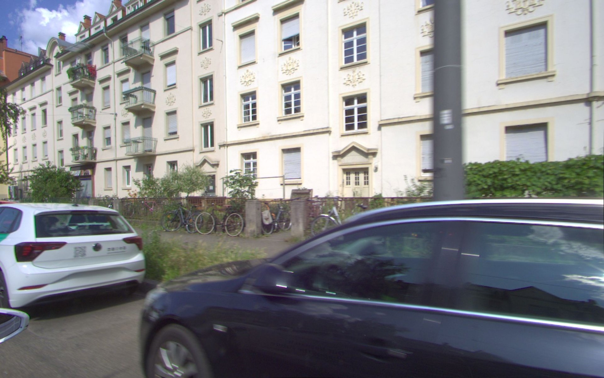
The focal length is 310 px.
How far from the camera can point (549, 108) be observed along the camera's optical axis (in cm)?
1022

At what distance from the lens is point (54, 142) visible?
31.1 metres

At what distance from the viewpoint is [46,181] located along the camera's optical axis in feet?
63.6

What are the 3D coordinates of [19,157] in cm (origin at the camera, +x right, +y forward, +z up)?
(-3411, 3723, 427)

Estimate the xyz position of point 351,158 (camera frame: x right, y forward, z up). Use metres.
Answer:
(2.24, 14.11, 1.57)

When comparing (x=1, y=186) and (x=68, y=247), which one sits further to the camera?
(x=1, y=186)

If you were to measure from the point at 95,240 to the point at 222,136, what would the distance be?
14.8m

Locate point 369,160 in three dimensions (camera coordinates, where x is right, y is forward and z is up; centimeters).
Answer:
(295, 1362, 145)

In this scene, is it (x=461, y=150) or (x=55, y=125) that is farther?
(x=55, y=125)

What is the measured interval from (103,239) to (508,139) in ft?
40.5

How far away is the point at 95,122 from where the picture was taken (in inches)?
1033

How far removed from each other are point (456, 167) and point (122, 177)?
26440mm

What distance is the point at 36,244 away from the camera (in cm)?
380

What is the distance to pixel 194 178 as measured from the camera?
13.9 meters

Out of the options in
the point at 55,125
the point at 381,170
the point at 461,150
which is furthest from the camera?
the point at 55,125

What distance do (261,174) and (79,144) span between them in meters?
22.9

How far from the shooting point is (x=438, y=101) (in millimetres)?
3332

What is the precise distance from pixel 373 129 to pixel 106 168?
75.6 ft

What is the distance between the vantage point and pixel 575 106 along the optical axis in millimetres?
9851

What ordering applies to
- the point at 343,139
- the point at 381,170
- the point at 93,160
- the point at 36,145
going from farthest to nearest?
the point at 36,145, the point at 93,160, the point at 343,139, the point at 381,170

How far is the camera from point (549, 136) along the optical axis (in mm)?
10303

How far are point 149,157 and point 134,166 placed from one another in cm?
203

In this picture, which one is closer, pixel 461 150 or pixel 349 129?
pixel 461 150
